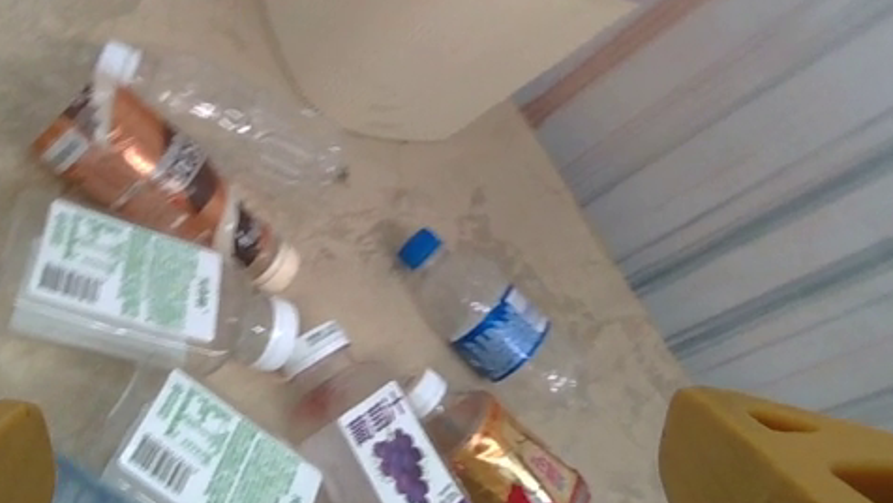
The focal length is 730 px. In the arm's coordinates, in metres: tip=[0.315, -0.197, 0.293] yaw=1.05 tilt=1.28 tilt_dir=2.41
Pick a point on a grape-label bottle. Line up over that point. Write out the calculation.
Grape-label bottle: at (398, 473)
Going straight down, the gripper lands: below the picture
Gap right in the picture ≈ 0.202 m
Gap up in the picture ≈ 0.107 m
Picture right, in the arm's axes = (cos(yaw), sin(yaw)) = (cos(1.05), sin(1.05)) = (0.498, 0.867)
Picture up, in the arm's axes = (-sin(yaw), cos(yaw)) = (-0.867, 0.498)
Move = gap right * picture right + gap up * picture up = 0.202 * (0.498, 0.867) + 0.107 * (-0.867, 0.498) = (0.008, 0.228) m
Target = tip + move = (0.315, -0.197) + (0.008, 0.228) = (0.323, 0.031) m
Distance to move = sqrt(0.008^2 + 0.228^2) = 0.228 m
Lined up before the move (within 0.02 m)? 0.228 >= 0.02, so no
